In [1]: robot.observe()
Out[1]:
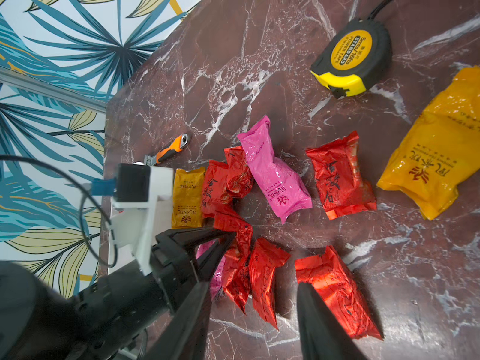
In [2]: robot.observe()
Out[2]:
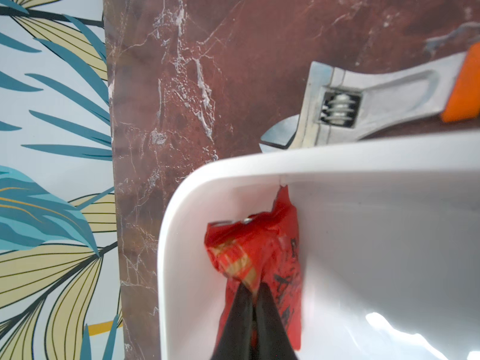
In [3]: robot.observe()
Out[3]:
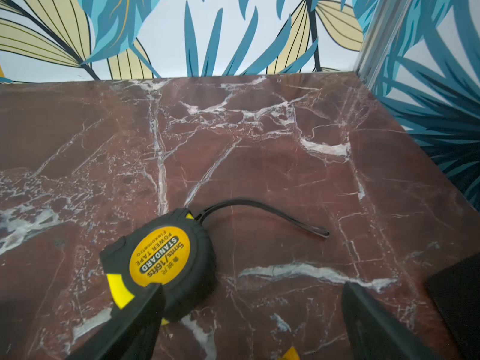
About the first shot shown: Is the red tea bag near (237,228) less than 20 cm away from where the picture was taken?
No
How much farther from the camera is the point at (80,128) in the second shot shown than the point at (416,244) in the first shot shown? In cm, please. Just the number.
16
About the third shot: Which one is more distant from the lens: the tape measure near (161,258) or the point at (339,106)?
point at (339,106)
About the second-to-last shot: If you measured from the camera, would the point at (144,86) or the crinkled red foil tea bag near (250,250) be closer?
crinkled red foil tea bag near (250,250)
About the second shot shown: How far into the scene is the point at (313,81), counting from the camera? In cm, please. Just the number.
10
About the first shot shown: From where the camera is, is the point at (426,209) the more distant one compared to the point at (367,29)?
No
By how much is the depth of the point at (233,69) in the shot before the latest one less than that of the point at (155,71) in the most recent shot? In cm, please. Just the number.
25
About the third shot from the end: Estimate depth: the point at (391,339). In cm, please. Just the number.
19
